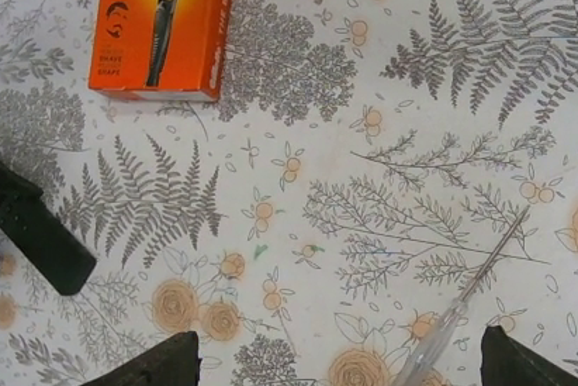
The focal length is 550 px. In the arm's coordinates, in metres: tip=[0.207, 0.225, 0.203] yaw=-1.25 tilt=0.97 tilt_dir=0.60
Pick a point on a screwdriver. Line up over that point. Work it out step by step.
Screwdriver: at (421, 361)
Spot straight below the gripper: (462, 322)
Error right in the picture ≈ -0.025 m
Error up in the picture ≈ -0.024 m
Picture right, in the arm's axes = (cos(yaw), sin(yaw)) = (cos(-1.25), sin(-1.25)) = (0.315, -0.949)
Picture up, in the arm's axes = (-sin(yaw), cos(yaw)) = (0.949, 0.315)
Move = error right · picture right + error up · picture up = -0.025 · (0.315, -0.949) + (-0.024) · (0.949, 0.315) = (-0.031, 0.016) m
Goal = tip + move = (0.207, 0.225) + (-0.031, 0.016) = (0.176, 0.241) m
Distance to move = √((-0.031)² + 0.016²) = 0.035 m
Lined up before moving (within 0.02 m)? 0.035 ≥ 0.02, so no
